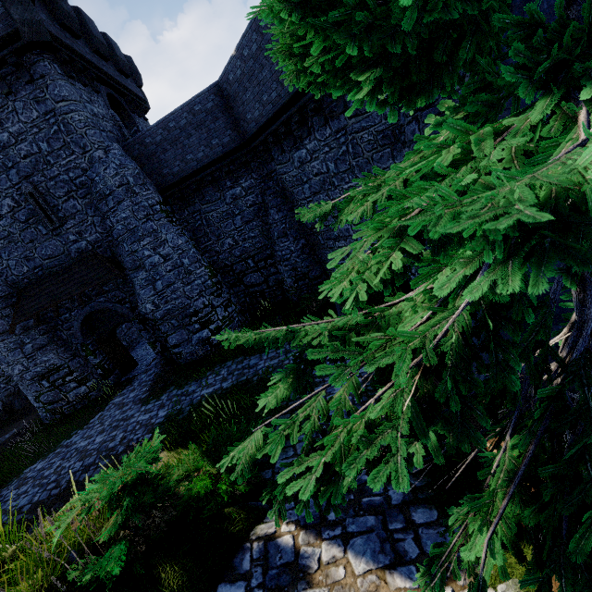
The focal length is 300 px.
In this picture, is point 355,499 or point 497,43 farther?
point 355,499

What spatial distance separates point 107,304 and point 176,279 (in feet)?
13.8

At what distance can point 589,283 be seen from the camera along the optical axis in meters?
2.21

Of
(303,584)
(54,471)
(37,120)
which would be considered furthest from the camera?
(37,120)

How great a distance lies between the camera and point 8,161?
12.6m

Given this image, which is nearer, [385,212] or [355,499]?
[385,212]

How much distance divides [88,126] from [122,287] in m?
7.10

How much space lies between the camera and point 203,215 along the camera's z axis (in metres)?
15.9

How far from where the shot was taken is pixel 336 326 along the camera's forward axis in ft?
8.97

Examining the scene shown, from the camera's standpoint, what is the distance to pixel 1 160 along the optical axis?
12.6 meters

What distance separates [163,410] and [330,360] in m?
11.1

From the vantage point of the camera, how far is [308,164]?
468 inches

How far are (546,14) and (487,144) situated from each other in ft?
21.2

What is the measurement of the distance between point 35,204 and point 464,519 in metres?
17.8

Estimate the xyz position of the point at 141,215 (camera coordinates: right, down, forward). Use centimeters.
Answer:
(-697, -360, 1332)

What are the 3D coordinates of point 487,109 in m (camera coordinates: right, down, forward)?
(1.44, -1.41, 2.24)

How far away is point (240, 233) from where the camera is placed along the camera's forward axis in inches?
631

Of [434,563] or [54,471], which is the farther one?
[54,471]

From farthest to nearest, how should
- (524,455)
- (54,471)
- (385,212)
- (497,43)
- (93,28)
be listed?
(93,28) → (54,471) → (497,43) → (524,455) → (385,212)

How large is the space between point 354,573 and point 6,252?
18360 millimetres

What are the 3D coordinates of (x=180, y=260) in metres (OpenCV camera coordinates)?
(-5.42, -1.68, 13.94)

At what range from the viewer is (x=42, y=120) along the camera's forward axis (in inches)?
480

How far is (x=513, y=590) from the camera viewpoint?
2.76 m
